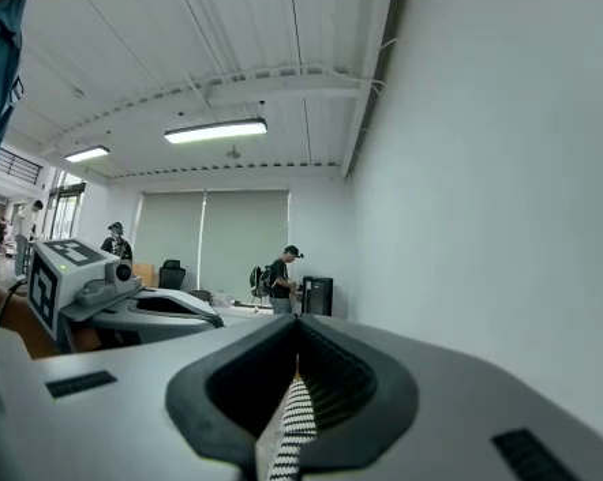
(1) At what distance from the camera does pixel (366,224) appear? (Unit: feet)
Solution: 7.7
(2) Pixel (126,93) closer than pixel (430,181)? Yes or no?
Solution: no
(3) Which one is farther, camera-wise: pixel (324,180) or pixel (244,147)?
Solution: pixel (324,180)
